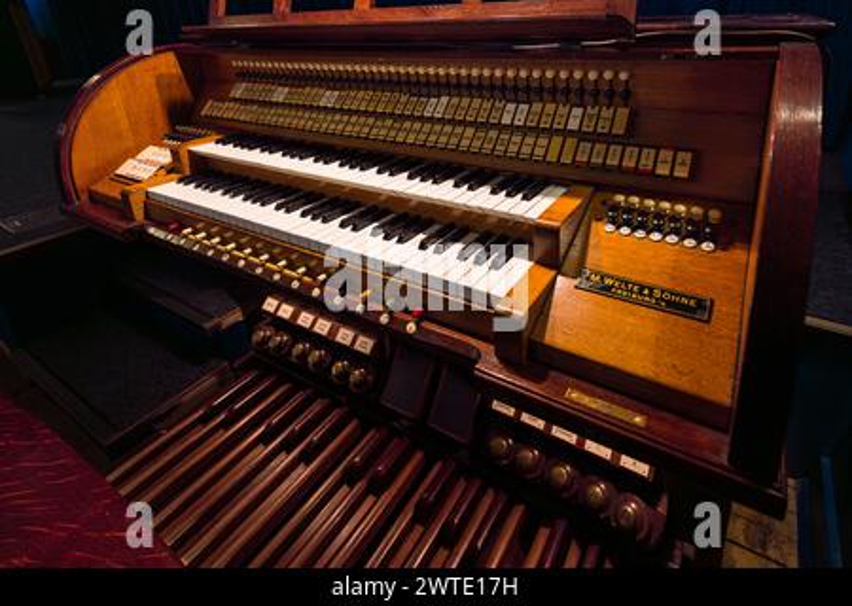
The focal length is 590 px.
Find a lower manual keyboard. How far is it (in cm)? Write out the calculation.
Location: (360, 235)
Edge pixels: (152, 190), (527, 273)
Span in pixels = √((527 − 152)² + (273 − 190)²) = 384 px
Physical span ≈ 69.7 cm
Distance from the camera = focal length × physical span ÷ span in pixels = 590 × 69.7 ÷ 384 = 107.1 cm
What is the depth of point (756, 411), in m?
0.673
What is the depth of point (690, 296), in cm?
83.2
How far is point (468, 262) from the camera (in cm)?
95.8
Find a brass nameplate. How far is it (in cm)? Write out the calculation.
Location: (646, 296)
Edge pixels: (580, 279), (712, 313)
Span in pixels = √((712 − 580)² + (313 − 279)²) = 136 px
Physical span ≈ 19.8 cm
Distance from the camera = focal length × physical span ÷ span in pixels = 590 × 19.8 ÷ 136 = 85.9 cm
